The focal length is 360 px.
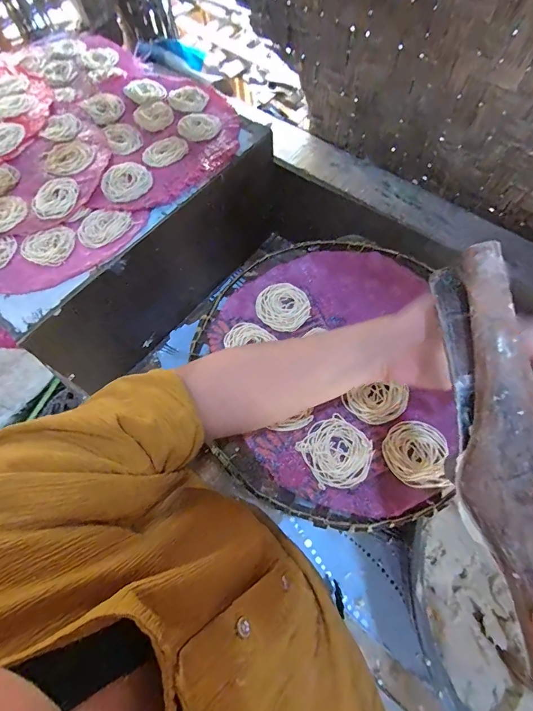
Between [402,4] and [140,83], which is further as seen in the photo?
[140,83]

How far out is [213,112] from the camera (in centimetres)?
63.7

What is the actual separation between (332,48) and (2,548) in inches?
34.01

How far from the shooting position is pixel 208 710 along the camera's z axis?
0.626 ft

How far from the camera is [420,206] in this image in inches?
28.29

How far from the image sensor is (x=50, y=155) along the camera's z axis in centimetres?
58.4

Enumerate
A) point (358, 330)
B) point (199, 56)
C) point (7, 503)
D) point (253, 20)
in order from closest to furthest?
point (7, 503) → point (358, 330) → point (253, 20) → point (199, 56)

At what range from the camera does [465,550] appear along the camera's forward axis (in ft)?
1.72

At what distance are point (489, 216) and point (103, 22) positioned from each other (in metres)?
1.10

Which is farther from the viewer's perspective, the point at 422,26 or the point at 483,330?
the point at 422,26

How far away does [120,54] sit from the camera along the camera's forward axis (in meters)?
0.74

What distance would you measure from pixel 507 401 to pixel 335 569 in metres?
0.43

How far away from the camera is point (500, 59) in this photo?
1.660 ft

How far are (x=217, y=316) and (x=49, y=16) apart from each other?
3.402ft

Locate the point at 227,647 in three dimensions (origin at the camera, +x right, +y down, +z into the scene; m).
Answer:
(-0.024, 0.179, 0.220)

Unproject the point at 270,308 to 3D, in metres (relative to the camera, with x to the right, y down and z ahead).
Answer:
(0.006, -0.065, 0.497)

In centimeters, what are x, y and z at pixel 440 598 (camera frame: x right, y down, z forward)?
(23.9, 33.4, 49.5)

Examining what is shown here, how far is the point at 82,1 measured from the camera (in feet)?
3.01

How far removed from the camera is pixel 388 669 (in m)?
0.49

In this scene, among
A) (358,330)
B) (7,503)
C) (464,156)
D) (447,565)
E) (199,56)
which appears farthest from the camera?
(199,56)

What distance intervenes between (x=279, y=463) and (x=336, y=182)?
1.992 feet

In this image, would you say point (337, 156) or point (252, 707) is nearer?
point (252, 707)

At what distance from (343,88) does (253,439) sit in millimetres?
699
